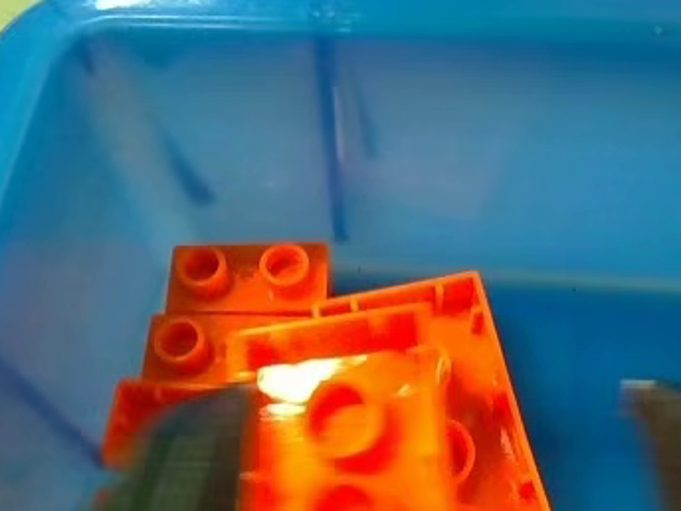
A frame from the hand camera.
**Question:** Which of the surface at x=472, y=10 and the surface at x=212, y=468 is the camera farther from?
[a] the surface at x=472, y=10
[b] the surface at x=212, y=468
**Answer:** a

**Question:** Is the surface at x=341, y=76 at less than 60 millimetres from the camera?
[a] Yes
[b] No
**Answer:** b

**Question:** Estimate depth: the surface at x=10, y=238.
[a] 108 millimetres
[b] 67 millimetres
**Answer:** a

